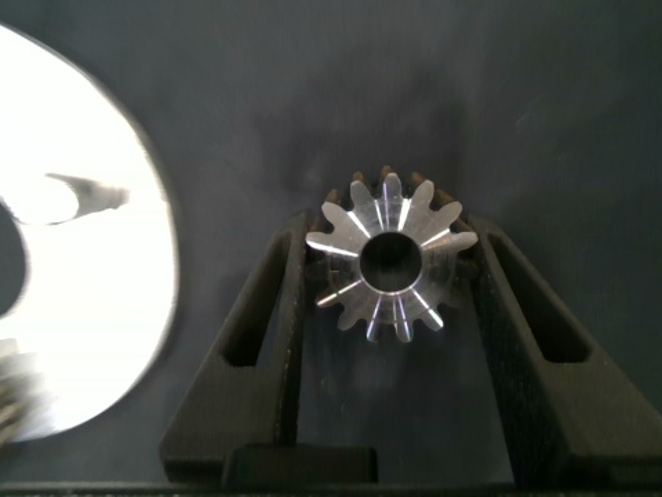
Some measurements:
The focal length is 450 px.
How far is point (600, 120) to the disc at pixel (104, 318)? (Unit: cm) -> The distance is about 16.1 centimeters.
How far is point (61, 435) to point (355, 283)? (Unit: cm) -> The distance is about 12.9 centimeters.
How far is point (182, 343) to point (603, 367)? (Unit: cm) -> The distance is about 12.3 centimeters.
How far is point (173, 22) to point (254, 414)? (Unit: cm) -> The distance is about 11.1 centimeters.
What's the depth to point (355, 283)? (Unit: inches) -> 4.4 inches.
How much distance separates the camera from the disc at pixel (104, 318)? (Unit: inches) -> It's 5.6 inches away.
